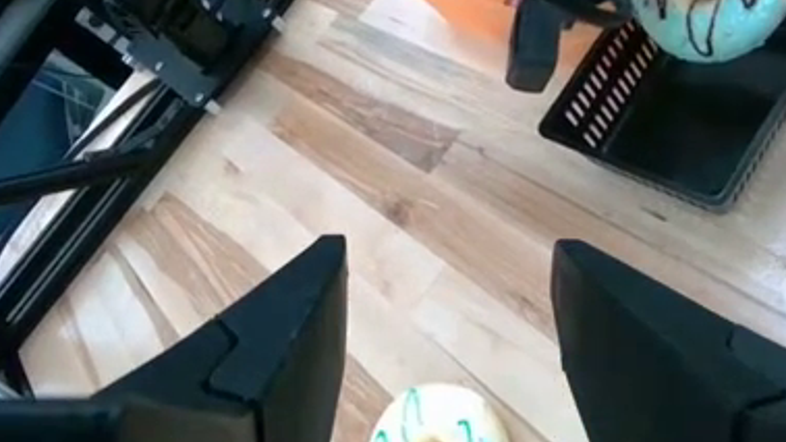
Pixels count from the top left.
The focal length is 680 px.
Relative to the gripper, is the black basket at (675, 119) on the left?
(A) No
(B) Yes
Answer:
A
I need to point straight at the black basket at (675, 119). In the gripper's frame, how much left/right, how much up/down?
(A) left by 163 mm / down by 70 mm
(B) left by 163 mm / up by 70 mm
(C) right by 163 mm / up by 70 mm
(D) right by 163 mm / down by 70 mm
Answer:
D
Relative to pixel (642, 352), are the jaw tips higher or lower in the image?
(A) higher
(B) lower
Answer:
A
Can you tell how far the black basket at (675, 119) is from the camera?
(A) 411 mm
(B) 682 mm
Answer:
A
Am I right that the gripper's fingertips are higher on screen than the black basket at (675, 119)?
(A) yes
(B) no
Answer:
B
